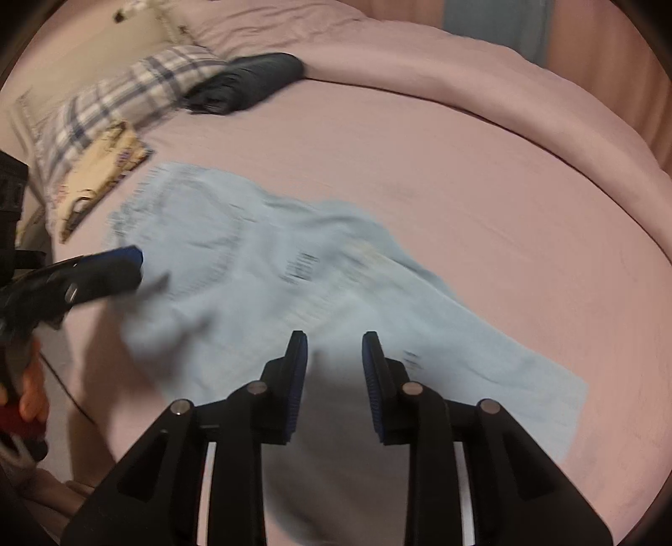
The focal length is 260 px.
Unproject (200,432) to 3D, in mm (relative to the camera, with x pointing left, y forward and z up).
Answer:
(42, 63, -49)

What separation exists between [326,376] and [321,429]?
0.034 m

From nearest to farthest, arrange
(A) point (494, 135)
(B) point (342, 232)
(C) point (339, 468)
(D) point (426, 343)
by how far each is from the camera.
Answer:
(C) point (339, 468) < (D) point (426, 343) < (B) point (342, 232) < (A) point (494, 135)

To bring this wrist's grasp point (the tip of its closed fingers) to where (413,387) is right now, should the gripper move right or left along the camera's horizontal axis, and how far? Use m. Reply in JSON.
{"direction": "right", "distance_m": 0.025}

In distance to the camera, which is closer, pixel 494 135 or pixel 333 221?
pixel 333 221

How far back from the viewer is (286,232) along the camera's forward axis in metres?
0.211

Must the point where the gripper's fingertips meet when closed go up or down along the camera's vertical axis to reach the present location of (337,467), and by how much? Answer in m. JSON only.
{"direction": "down", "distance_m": 0.075}

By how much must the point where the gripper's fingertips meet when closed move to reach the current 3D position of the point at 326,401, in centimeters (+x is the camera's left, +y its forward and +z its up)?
(0.6, 1.5, -3.9)

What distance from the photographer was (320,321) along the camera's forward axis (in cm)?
17.2

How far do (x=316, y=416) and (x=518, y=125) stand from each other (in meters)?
0.490

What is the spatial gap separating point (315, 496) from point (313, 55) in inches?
28.75

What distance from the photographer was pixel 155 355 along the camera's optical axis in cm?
16.1

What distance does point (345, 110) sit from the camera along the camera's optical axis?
362 mm

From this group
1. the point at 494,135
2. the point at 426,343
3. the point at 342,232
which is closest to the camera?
the point at 426,343

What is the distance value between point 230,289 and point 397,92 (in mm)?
474

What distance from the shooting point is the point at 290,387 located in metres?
0.081

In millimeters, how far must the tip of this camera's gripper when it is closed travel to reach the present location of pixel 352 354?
34

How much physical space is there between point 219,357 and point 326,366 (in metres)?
0.075

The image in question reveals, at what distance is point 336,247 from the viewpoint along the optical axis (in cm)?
20.0

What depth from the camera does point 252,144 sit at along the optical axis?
0.323m

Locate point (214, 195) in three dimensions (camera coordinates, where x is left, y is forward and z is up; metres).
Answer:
(0.126, 0.242, 0.085)

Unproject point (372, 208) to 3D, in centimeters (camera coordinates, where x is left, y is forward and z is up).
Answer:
(-3.4, 22.4, 6.0)

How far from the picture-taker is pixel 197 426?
6.2 cm

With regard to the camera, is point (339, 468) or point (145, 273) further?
point (145, 273)

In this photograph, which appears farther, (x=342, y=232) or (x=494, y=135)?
(x=494, y=135)

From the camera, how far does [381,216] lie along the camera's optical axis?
0.218 m

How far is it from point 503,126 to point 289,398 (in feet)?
1.608
